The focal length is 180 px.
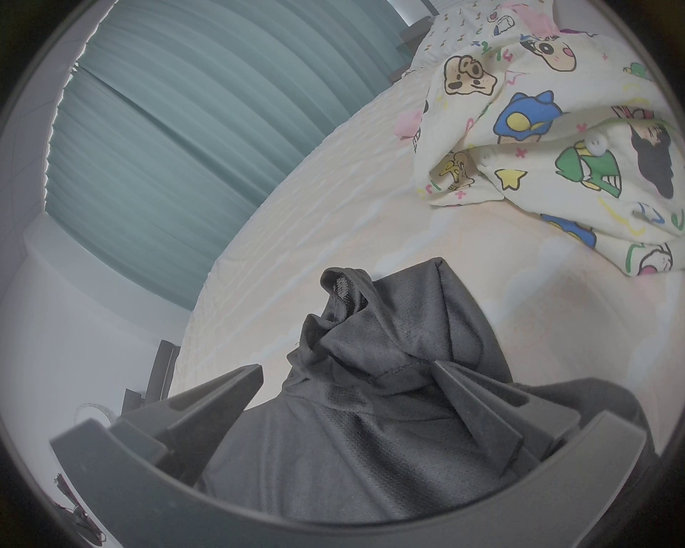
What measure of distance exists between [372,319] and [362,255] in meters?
0.079

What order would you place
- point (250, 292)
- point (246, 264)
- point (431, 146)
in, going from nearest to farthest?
point (431, 146) → point (250, 292) → point (246, 264)

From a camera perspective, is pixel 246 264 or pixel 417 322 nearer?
pixel 417 322

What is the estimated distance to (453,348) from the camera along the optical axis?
8.2cm

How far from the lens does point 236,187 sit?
1139 mm

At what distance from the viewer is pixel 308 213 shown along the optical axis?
330 millimetres

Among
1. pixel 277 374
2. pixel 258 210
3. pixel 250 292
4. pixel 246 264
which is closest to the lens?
pixel 277 374

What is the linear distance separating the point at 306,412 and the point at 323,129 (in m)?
1.370

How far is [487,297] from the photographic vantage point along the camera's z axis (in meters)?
0.086

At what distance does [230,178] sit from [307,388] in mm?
1442

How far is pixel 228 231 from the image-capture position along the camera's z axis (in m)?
1.362

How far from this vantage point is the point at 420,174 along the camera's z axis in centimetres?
11.4

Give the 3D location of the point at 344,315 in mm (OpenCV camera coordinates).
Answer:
(2, 27, 124)

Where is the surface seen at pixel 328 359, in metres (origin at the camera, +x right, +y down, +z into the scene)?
(-0.009, 0.054, 0.113)

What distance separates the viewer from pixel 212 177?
1045 millimetres

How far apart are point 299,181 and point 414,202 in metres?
0.504

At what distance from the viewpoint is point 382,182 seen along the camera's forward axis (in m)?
0.214

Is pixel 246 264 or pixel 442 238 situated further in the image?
pixel 246 264

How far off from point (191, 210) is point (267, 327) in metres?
1.550

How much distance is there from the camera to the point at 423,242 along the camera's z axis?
0.438 ft

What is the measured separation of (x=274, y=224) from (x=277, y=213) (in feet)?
0.282

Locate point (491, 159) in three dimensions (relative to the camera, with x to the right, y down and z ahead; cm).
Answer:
(10.5, -8.2, 9.5)

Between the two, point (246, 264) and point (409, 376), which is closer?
point (409, 376)
